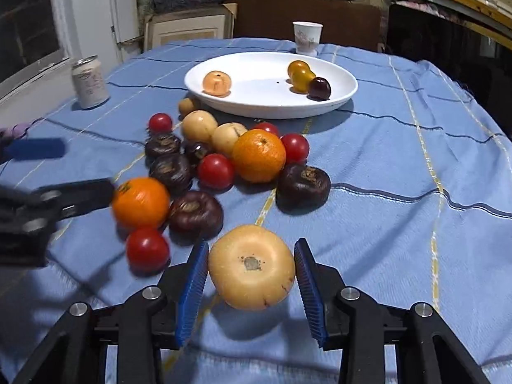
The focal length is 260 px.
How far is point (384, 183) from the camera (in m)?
0.218
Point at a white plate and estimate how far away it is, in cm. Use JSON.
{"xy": [261, 92], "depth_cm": 36.4}
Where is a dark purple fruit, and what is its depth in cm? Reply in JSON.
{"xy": [194, 213], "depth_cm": 17.5}
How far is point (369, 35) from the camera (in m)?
1.105
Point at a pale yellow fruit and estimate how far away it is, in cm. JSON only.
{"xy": [226, 135], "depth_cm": 23.7}
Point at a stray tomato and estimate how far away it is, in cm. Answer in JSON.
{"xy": [214, 169], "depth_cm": 20.7}
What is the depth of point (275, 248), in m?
0.114
